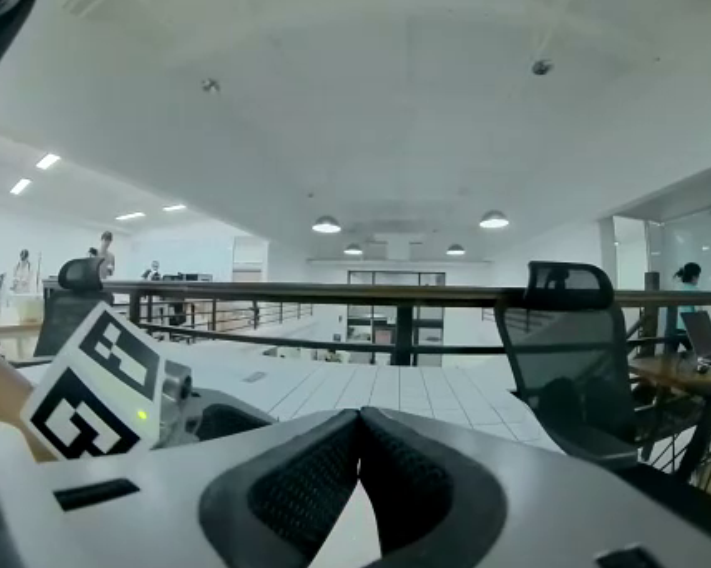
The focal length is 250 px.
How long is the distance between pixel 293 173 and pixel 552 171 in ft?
14.880

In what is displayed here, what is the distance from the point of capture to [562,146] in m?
2.897

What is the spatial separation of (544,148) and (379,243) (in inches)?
168.03

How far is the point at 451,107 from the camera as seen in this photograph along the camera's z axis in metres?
2.742

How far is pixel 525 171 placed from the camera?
3.763m

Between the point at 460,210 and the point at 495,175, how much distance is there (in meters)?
1.400

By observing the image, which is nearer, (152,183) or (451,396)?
(451,396)

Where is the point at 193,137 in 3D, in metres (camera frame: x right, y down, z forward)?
(-2.337, -2.101, 2.956)

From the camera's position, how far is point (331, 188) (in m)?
4.857

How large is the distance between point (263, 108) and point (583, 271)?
3.728 meters

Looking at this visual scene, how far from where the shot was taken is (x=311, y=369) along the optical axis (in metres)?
0.739

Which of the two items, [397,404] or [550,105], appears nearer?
[397,404]

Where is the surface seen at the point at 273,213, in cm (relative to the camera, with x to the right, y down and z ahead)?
(-184.8, -158.1, 538.6)

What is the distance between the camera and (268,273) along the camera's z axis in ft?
18.553

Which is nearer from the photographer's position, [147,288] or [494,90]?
[147,288]

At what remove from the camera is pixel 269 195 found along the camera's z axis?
4.890 meters

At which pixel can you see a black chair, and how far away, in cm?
(580, 364), 59.8 cm

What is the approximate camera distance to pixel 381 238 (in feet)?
21.253

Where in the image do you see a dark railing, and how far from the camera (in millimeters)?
(397, 298), 880 millimeters
